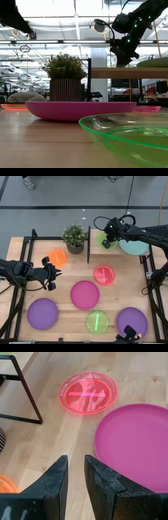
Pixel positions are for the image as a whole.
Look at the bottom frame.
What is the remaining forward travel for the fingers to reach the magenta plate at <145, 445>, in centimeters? 18.7 centimeters along the approach axis.
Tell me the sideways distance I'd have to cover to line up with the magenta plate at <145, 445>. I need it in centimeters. My estimate is 15.9 centimeters to the right.
